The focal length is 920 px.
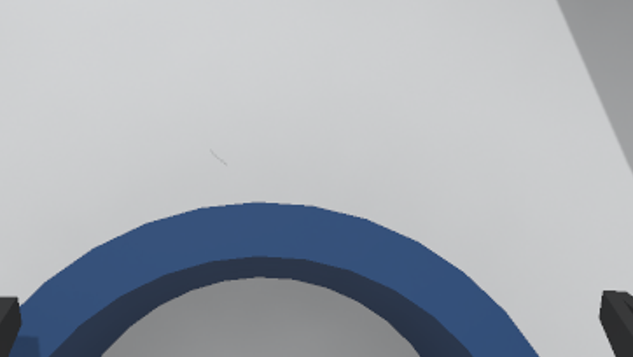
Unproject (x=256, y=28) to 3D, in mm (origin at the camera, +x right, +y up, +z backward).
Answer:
(-12, 30, -185)

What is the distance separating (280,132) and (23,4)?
0.057m

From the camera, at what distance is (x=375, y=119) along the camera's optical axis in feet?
0.602

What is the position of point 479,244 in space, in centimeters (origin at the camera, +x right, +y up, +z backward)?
(3.2, -1.3, -18.1)

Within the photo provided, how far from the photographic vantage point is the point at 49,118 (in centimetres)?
18.0

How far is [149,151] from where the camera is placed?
18.0cm

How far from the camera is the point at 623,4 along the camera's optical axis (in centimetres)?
19.1

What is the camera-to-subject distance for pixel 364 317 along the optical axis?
17.7 centimetres

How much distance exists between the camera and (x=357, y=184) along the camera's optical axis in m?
0.181

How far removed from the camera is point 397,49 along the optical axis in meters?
0.186

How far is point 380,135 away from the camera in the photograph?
7.21 inches

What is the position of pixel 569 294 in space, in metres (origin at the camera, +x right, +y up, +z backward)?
(0.050, -0.023, -0.180)

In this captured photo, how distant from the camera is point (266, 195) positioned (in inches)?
7.08
